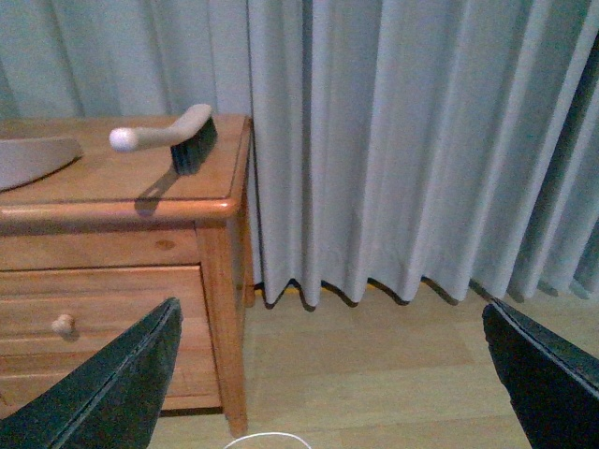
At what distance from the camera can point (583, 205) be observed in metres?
0.944

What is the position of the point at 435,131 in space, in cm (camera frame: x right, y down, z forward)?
(29.3, -21.0, 80.0)

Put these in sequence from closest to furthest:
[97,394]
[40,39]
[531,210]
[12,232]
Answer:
[97,394]
[12,232]
[40,39]
[531,210]

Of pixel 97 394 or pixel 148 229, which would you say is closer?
pixel 97 394

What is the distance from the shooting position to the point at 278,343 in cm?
97.8

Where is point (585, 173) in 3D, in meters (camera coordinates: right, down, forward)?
(0.700, -0.136, 0.903)

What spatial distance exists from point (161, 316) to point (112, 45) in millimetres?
788

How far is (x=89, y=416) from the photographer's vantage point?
6.5 cm

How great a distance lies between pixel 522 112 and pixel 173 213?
0.773 meters

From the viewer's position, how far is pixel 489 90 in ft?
2.570

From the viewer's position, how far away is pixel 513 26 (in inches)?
28.16

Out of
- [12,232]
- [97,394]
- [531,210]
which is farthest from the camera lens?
[531,210]

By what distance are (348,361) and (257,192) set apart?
0.473 meters

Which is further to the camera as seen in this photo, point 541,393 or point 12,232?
point 12,232

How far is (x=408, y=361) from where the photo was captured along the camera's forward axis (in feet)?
3.034

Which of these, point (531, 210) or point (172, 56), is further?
point (531, 210)

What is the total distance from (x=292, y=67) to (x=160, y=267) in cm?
49.3

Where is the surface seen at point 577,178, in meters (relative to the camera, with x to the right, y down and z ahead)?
(0.692, -0.126, 0.917)

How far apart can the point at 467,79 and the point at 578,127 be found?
0.944 feet

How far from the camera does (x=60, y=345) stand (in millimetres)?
544

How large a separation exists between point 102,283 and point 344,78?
0.586 m

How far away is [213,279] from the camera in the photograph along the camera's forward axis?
505 mm

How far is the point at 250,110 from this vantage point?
787mm
